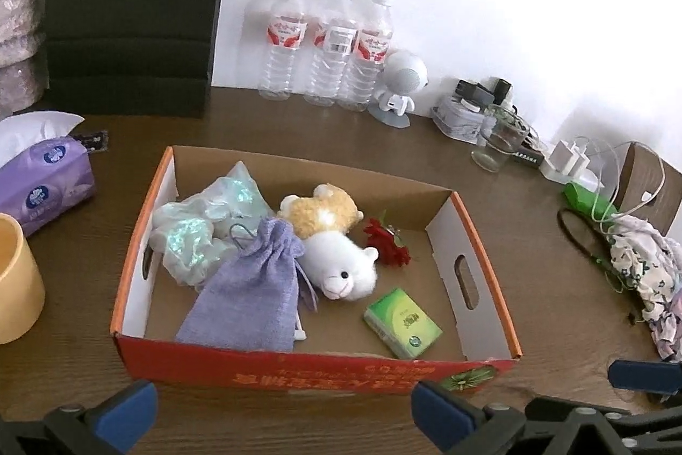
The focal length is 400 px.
Sliding the lilac drawstring pouch away from the red flower at column 388, row 243? Push it right or left, as the camera sees it?
(1) right (2) left
(2) left
After a horizontal flip of the picture, which one should I tell a viewer is the rightmost, the green packet at column 402, row 324 or the lilac drawstring pouch?
(1) the lilac drawstring pouch (2) the green packet
(1) the lilac drawstring pouch
